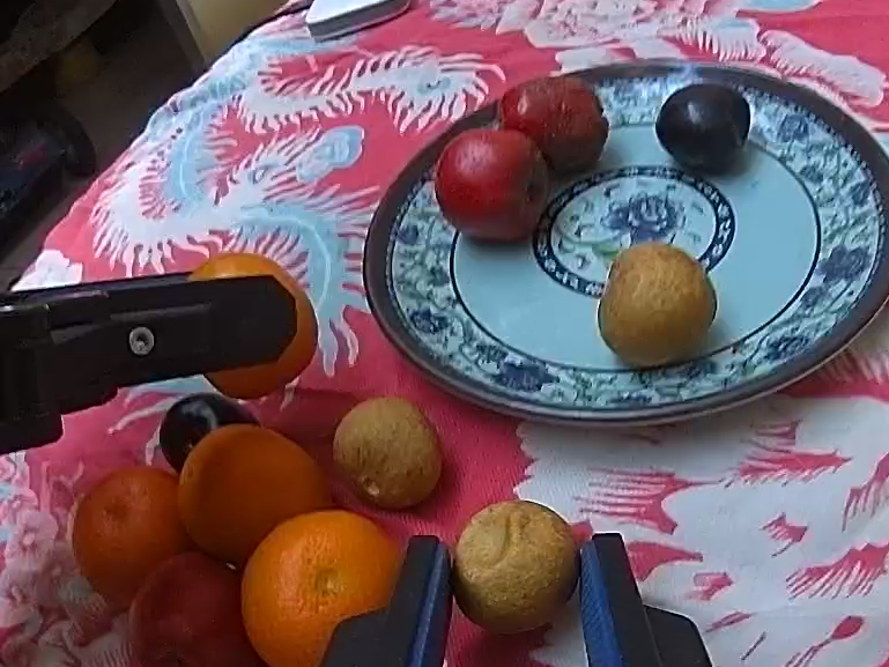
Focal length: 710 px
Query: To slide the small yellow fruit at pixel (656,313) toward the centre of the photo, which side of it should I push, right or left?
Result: right
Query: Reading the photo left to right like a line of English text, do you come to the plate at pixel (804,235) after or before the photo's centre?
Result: after
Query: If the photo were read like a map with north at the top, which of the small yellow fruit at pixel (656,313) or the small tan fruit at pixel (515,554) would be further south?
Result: the small tan fruit
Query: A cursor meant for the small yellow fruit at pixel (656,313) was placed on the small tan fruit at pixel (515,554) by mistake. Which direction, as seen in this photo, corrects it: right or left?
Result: right
